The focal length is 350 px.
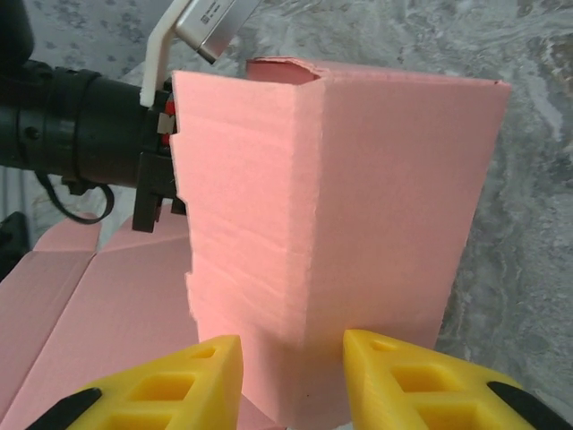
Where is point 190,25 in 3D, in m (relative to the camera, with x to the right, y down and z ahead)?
(-0.044, -0.086, 0.156)

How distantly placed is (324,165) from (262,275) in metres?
0.033

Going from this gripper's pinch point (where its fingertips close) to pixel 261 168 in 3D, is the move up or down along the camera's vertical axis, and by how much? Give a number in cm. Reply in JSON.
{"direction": "up", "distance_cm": 4.6}

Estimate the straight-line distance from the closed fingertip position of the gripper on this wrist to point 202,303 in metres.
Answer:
0.036

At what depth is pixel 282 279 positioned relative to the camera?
8.2cm

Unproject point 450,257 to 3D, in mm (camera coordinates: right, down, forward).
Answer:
(45, 12, 96)

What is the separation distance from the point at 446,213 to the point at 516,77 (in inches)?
10.73

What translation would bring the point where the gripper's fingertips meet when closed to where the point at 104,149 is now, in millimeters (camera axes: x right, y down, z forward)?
(-92, -68, 78)

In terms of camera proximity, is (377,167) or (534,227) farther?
(534,227)

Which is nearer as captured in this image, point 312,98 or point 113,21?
point 312,98

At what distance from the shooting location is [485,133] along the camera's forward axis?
0.083 m

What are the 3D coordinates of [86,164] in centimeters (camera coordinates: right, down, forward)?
(-10.2, -2.6, 17.6)

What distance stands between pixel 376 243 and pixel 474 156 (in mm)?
32

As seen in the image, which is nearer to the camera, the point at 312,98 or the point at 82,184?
the point at 312,98

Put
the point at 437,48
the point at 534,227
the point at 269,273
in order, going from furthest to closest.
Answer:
the point at 437,48 > the point at 534,227 > the point at 269,273

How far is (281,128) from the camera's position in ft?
0.230

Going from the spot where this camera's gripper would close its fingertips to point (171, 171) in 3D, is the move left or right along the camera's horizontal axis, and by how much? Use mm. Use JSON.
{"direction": "left", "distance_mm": 55}

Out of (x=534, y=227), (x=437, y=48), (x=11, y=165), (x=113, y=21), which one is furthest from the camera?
(x=113, y=21)

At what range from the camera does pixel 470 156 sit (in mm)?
84

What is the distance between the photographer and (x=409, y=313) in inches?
3.86

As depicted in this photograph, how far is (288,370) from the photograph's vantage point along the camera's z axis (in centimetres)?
8.6

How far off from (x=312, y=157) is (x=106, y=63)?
0.643 m

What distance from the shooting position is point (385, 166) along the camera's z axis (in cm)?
7.5

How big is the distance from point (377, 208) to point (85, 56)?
64.5 cm

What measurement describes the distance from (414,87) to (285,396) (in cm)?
7.9

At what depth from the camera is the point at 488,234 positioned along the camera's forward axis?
0.232m

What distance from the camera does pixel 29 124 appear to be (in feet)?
0.523
